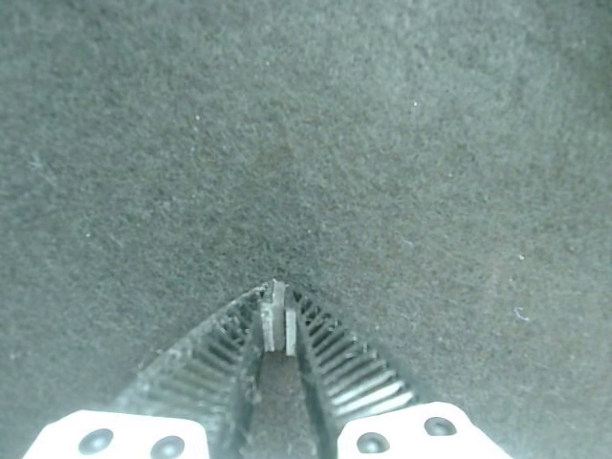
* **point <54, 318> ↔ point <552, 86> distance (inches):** 6
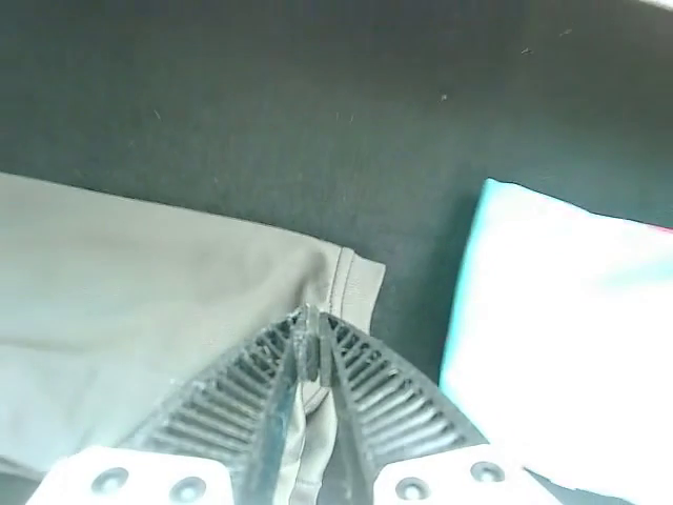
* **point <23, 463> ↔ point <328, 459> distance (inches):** 6
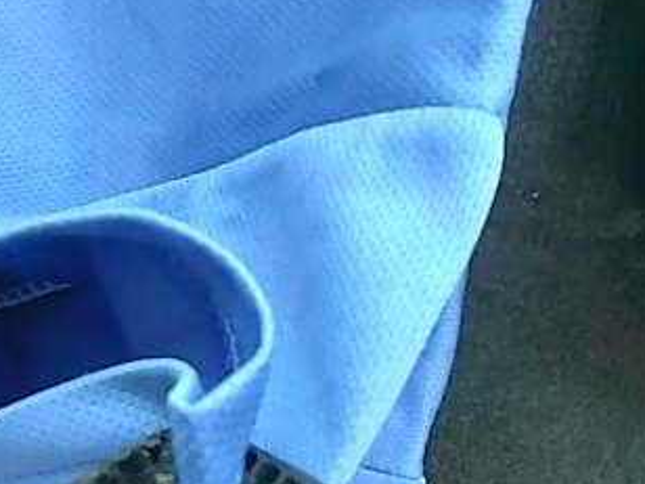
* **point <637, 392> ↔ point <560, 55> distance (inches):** 3
